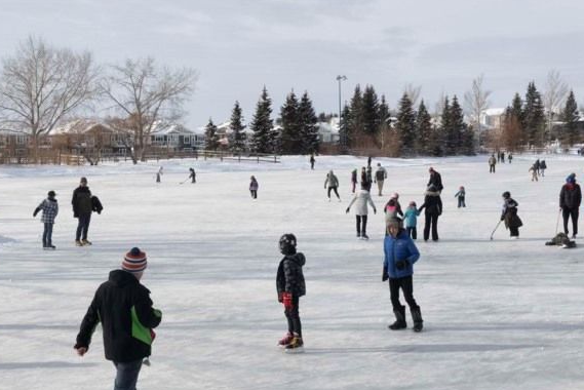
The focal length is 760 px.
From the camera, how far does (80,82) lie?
7568cm

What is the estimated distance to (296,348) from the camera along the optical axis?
7.80 meters

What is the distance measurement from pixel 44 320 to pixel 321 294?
3.93m

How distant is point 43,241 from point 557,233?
11.2 m

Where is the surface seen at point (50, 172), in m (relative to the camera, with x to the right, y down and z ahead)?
(-18.45, -1.71, 57.38)

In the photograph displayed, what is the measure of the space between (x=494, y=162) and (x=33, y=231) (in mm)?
40443

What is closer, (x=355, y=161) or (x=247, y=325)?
(x=247, y=325)

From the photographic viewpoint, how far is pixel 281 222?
72.0 ft

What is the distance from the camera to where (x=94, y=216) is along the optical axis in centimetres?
2556

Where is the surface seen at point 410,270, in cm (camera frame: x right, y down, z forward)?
(129, 83, 849)

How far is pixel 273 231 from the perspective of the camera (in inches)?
766

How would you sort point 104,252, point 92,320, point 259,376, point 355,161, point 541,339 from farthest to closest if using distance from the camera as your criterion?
point 355,161
point 104,252
point 541,339
point 259,376
point 92,320

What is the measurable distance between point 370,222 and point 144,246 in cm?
775

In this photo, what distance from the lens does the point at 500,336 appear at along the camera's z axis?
27.6ft

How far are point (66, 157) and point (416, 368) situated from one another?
214ft

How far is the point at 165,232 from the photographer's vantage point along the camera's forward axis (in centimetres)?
1946

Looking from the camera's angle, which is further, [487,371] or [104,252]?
[104,252]

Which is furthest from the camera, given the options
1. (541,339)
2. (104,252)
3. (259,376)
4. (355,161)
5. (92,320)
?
(355,161)

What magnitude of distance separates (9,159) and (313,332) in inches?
2496

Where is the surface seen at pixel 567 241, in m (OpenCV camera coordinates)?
(5.53, 0.96, 15.86)

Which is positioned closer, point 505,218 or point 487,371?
point 487,371

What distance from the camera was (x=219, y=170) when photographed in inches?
2508

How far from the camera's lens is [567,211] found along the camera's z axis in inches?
657
